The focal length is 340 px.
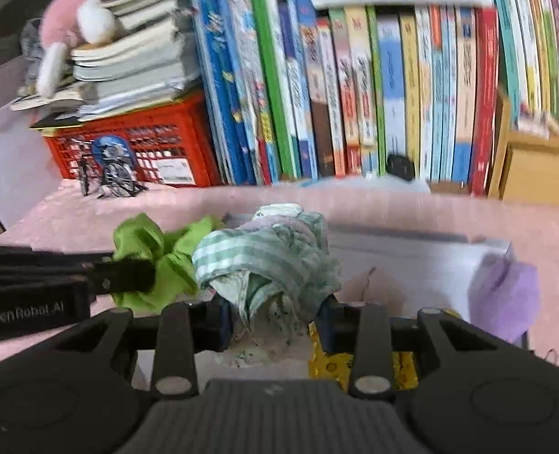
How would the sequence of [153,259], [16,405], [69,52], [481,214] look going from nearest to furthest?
1. [16,405]
2. [153,259]
3. [481,214]
4. [69,52]

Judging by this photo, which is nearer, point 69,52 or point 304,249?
point 304,249

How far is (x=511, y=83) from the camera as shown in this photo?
1.010ft

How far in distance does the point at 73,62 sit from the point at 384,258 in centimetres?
51.0

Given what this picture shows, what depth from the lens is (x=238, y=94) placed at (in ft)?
1.298

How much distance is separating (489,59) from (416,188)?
195 millimetres

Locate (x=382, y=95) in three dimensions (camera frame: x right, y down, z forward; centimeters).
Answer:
(12.7, -15.8, 38.1)

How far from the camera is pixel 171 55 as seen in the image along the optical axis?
35.2 centimetres

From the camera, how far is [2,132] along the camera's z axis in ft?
1.490

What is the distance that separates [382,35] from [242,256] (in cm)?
35.5

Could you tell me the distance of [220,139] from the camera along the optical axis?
45.1 cm

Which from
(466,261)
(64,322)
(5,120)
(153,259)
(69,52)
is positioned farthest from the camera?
(5,120)

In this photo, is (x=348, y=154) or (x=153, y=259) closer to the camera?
(x=153, y=259)

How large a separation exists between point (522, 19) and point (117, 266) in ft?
1.527

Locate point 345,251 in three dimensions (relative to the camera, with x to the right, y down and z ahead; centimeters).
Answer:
(6.6, 2.5, 33.9)

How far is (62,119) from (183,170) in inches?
9.83

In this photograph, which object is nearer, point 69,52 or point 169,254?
point 169,254

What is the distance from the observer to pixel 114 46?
36.2 centimetres

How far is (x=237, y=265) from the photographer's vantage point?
10.8 centimetres

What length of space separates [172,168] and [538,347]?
0.497 metres

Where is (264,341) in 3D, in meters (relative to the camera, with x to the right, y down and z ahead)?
(-0.005, 0.041, 0.117)

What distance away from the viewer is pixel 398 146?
426 millimetres

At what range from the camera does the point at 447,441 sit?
4.1 cm
